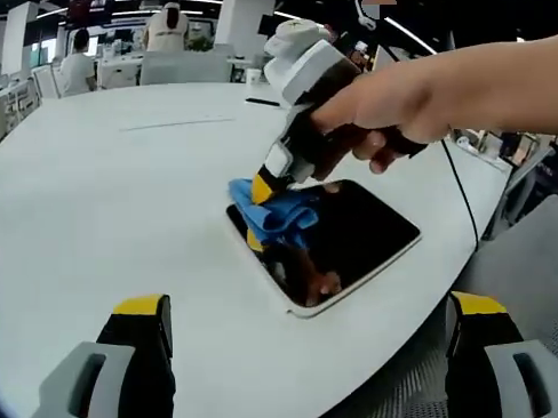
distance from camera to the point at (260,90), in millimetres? 1057 millimetres.
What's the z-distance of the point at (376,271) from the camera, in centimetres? 25.4 centimetres.
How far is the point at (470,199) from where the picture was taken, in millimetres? 495 millimetres.
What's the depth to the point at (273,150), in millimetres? 211 millimetres.
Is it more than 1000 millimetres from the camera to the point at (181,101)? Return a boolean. False
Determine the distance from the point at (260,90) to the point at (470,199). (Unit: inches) 38.8 inches.
